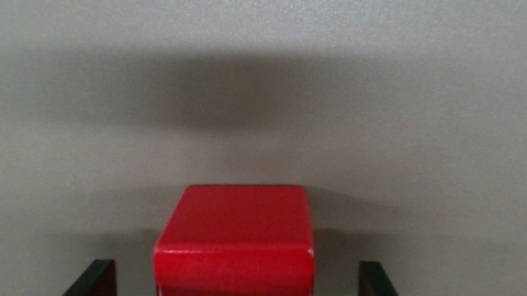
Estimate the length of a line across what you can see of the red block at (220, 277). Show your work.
Real size ≈ 4.8 cm
Opposite edges: (155, 277), (313, 277)
Size in pixels = 313 − 155 = 158 px
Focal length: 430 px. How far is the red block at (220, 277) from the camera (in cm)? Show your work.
Distance from the camera = focal length × real size ÷ size in pixels = 430 × 4.8 ÷ 158 = 13.1 cm
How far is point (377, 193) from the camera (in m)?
0.18
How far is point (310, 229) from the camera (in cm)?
14.2
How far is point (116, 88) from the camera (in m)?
0.17
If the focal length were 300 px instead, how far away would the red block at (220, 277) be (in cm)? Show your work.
Distance from the camera = focal length × real size ÷ size in pixels = 300 × 4.8 ÷ 158 = 9.1 cm
